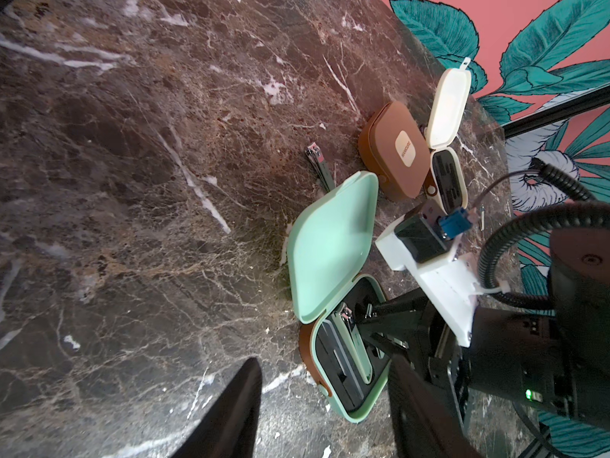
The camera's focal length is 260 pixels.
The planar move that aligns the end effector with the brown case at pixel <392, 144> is 0.088 m to the right and 0.024 m up.
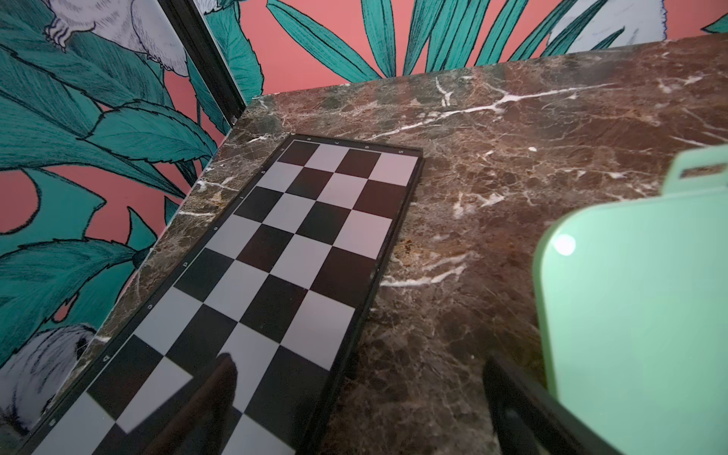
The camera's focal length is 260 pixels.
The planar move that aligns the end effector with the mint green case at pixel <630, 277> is 0.100 m to the right and 0.028 m up.
